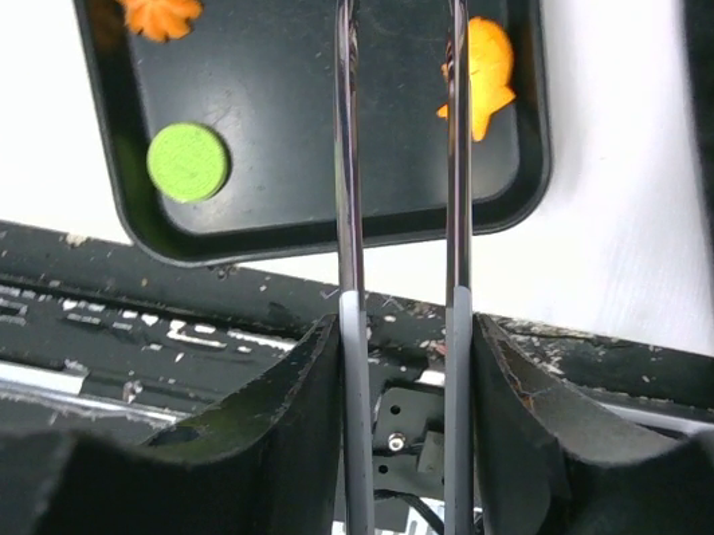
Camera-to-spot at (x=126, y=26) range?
Around 335 mm.
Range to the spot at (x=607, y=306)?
Around 339 mm.
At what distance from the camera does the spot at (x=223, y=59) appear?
Around 333 mm.
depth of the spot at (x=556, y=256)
Around 337 mm.
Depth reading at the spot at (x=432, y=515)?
Around 365 mm.
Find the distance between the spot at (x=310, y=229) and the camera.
Around 340 mm.
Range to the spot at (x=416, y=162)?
Around 333 mm.
